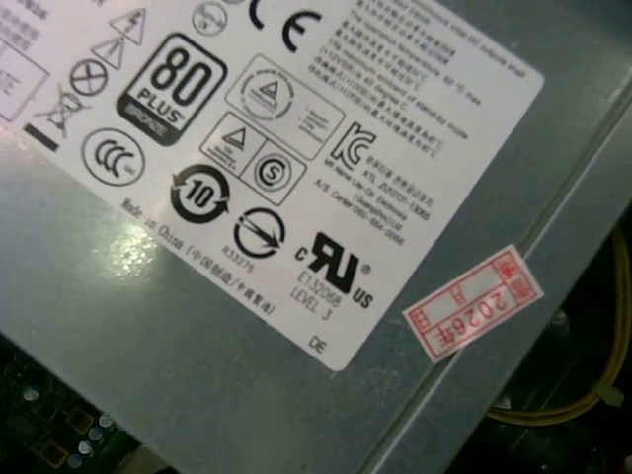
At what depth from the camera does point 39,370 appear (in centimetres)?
18.2

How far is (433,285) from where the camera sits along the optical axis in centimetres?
4.4

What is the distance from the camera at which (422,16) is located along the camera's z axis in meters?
0.046

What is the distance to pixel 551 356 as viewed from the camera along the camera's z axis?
7.59 inches

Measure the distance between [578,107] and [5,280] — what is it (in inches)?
2.75

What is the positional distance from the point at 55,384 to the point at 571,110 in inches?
8.66

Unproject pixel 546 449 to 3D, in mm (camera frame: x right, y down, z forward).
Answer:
(110, 100, 185)

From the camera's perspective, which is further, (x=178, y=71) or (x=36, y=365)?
(x=36, y=365)

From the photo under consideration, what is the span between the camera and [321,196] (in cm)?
4.5

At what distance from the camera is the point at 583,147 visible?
0.149 feet

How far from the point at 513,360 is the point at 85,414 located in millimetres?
195

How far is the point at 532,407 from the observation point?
0.190m

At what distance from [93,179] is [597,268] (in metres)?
0.203

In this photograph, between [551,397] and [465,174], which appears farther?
[551,397]

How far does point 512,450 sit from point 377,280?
0.630ft

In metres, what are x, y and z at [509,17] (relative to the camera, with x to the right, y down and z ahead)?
(0.023, -0.027, 0.046)

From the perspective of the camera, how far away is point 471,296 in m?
0.044

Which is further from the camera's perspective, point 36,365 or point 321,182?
point 36,365

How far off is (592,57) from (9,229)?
7.2cm

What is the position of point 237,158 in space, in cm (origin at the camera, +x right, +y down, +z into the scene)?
(-0.9, -1.0, 4.5)

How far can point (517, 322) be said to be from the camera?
0.145 ft
